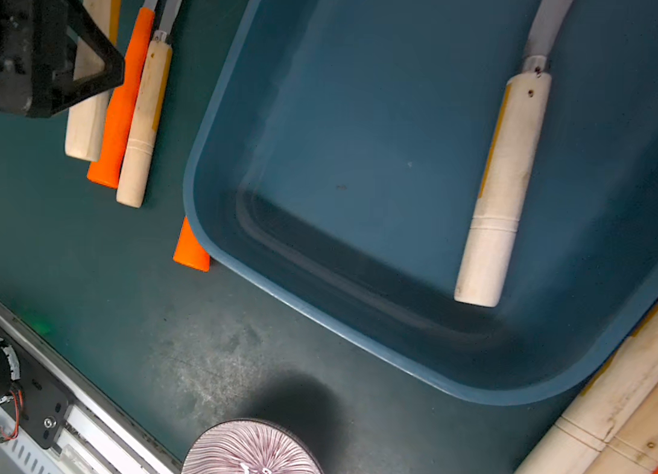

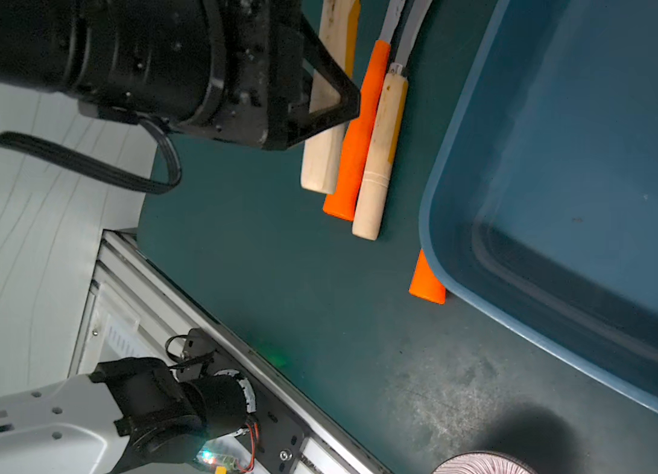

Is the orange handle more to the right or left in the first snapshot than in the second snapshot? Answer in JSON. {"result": "left"}
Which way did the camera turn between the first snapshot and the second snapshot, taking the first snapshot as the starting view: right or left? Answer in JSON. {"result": "left"}
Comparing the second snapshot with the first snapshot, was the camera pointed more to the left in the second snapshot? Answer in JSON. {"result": "yes"}
